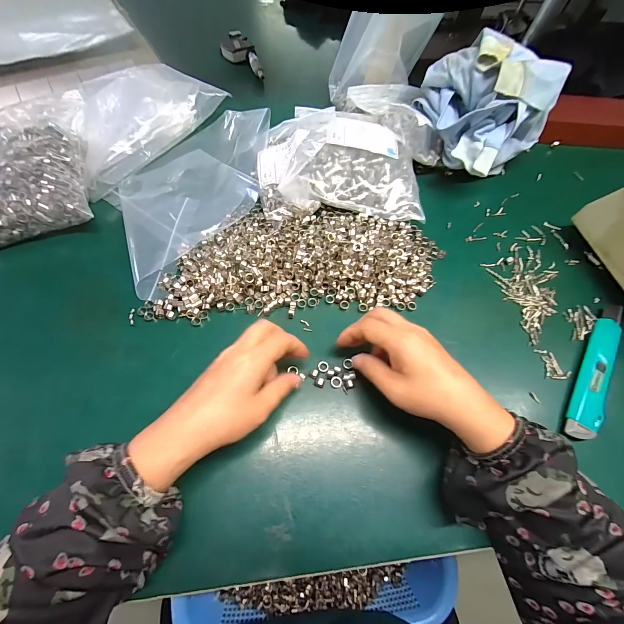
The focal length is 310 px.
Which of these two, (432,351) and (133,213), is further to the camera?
(133,213)

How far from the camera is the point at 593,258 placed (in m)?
0.394

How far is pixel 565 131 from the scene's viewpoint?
1.622 feet

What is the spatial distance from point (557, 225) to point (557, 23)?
564 millimetres

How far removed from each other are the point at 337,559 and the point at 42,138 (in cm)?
55.2

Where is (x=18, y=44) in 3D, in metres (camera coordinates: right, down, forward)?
(-0.551, -0.502, 0.574)

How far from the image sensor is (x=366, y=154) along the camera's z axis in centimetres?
41.4

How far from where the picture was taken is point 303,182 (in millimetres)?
353

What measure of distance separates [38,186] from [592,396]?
0.625 m

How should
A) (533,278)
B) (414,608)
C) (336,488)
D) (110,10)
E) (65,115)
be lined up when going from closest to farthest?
(336,488), (414,608), (533,278), (65,115), (110,10)

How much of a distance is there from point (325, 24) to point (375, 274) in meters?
0.655

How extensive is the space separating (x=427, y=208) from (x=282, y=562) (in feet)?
1.436

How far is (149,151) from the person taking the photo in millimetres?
419

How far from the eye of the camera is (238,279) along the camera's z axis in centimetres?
33.9

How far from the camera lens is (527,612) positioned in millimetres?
231

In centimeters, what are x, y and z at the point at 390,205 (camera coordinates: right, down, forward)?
(10.1, -13.8, 39.6)

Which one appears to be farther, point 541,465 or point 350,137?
point 350,137

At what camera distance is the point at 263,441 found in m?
0.278

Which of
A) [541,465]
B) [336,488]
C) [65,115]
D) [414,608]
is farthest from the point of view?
[65,115]

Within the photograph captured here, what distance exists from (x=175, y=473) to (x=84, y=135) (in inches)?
19.19

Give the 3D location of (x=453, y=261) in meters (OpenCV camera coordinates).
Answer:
(0.180, -0.064, 0.391)

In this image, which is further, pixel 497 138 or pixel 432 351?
pixel 497 138

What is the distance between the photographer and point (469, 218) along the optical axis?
42.6 centimetres
